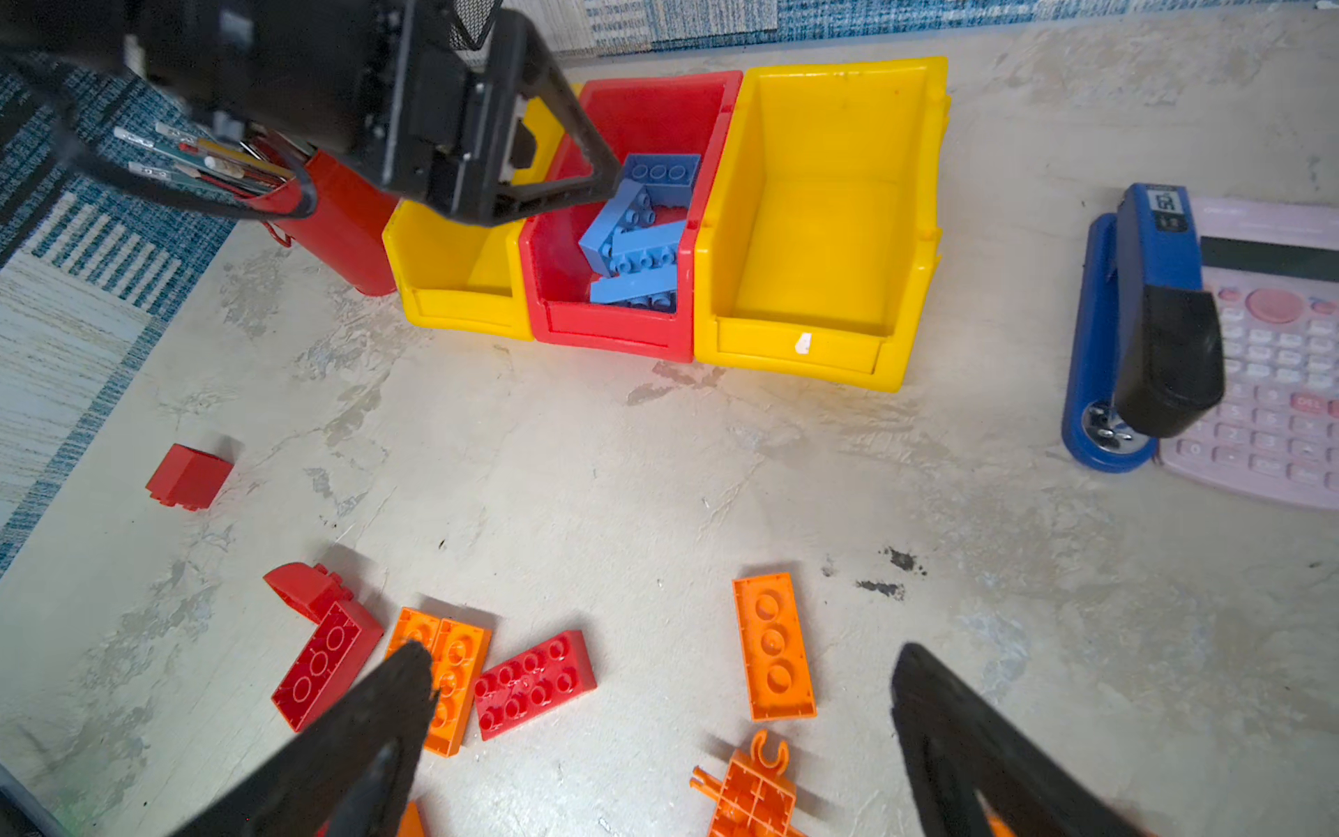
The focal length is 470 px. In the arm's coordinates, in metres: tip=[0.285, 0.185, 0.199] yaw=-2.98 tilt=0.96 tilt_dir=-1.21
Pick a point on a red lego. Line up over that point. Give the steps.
Red lego: at (541, 678)
Spot straight below the gripper: (746, 669)
Offset right in the picture ≈ -0.115 m
Offset up in the picture ≈ -0.004 m
Picture right, in the arm's axes = (cos(yaw), sin(yaw)) = (cos(-2.98), sin(-2.98)) = (-0.987, -0.161)
Picture up, in the arm's axes = (-sin(yaw), cos(yaw)) = (0.161, -0.987)
Move = offset right × picture right + offset up × picture up = -0.115 × (-0.987, -0.161) + (-0.004) × (0.161, -0.987) = (0.113, 0.022) m
New position = tip + move = (0.285, 0.185) + (0.113, 0.022) = (0.398, 0.207) m
Distance to move = √(0.113² + 0.022²) = 0.115 m
Lined up to begin with (within 0.02 m)? 0.115 ≥ 0.02, so no
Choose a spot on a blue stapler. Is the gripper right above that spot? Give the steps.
Blue stapler: at (1146, 364)
Spot straight below the gripper: (746, 669)
Offset right in the picture ≈ 0.189 m
Offset up in the picture ≈ 0.112 m
Picture right, in the arm's axes = (cos(yaw), sin(yaw)) = (cos(-2.98), sin(-2.98)) = (-0.987, -0.161)
Picture up, in the arm's axes = (-sin(yaw), cos(yaw)) = (0.161, -0.987)
Move = offset right × picture right + offset up × picture up = 0.189 × (-0.987, -0.161) + 0.112 × (0.161, -0.987) = (-0.169, -0.141) m
New position = tip + move = (0.285, 0.185) + (-0.169, -0.141) = (0.116, 0.044) m
Distance to move = √((-0.169)² + (-0.141)²) = 0.220 m
Lined up (within 0.02 m)? 0.220 ≥ 0.02, so no
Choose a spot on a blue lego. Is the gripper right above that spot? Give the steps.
Blue lego: at (667, 172)
Spot straight below the gripper: (746, 669)
Offset right in the picture ≈ -0.031 m
Offset up in the picture ≈ 0.325 m
Picture right, in the arm's axes = (cos(yaw), sin(yaw)) = (cos(-2.98), sin(-2.98)) = (-0.987, -0.161)
Picture up, in the arm's axes = (-sin(yaw), cos(yaw)) = (0.161, -0.987)
Move = offset right × picture right + offset up × picture up = -0.031 × (-0.987, -0.161) + 0.325 × (0.161, -0.987) = (0.083, -0.316) m
New position = tip + move = (0.285, 0.185) + (0.083, -0.316) = (0.368, -0.131) m
Distance to move = √(0.083² + (-0.316)²) = 0.327 m
Lined up (within 0.02 m)? 0.327 ≥ 0.02, so no
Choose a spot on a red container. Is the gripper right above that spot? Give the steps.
Red container: at (648, 114)
Spot straight below the gripper: (746, 669)
Offset right in the picture ≈ -0.036 m
Offset up in the picture ≈ 0.343 m
Picture right, in the arm's axes = (cos(yaw), sin(yaw)) = (cos(-2.98), sin(-2.98)) = (-0.987, -0.161)
Picture up, in the arm's axes = (-sin(yaw), cos(yaw)) = (0.161, -0.987)
Move = offset right × picture right + offset up × picture up = -0.036 × (-0.987, -0.161) + 0.343 × (0.161, -0.987) = (0.091, -0.333) m
New position = tip + move = (0.285, 0.185) + (0.091, -0.333) = (0.376, -0.148) m
Distance to move = √(0.091² + (-0.333)²) = 0.345 m
Lined up (within 0.02 m)? 0.345 ≥ 0.02, so no
